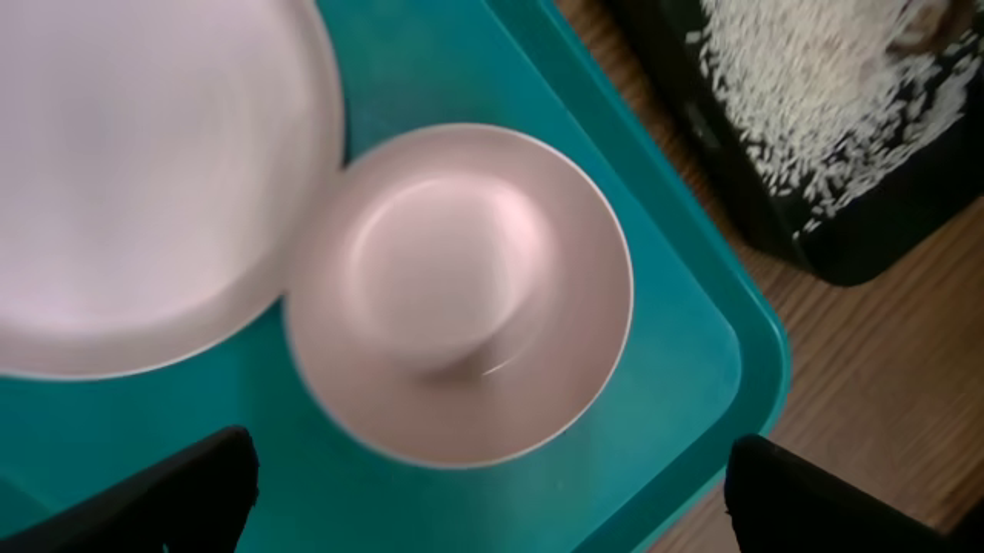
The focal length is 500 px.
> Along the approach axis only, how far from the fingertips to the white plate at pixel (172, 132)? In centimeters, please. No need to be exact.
12 cm
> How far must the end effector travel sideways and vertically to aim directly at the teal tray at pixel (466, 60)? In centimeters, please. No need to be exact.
1 cm left / 6 cm up
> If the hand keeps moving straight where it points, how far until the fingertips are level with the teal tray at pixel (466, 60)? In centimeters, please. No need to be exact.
15 cm
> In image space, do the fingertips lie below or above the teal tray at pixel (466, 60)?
below
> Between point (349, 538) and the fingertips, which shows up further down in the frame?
point (349, 538)
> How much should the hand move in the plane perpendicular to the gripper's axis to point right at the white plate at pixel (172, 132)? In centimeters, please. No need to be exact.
12 cm left / 4 cm up
